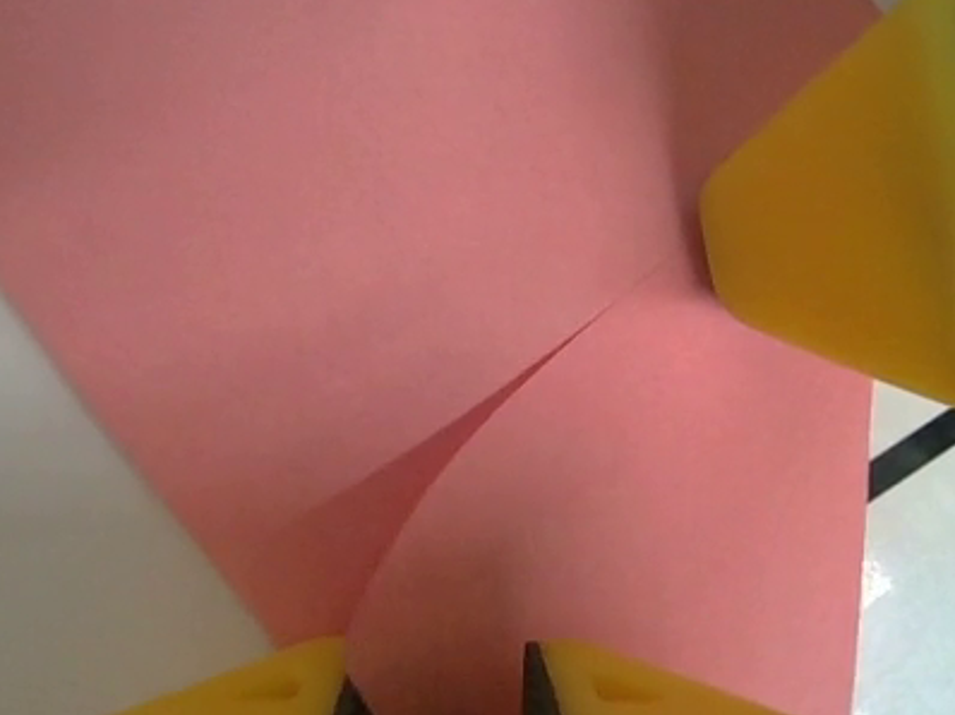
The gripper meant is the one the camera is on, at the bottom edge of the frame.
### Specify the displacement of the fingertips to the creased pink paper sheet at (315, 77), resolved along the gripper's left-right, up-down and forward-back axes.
left 1.4 cm; up 5.2 cm; forward 3.3 cm

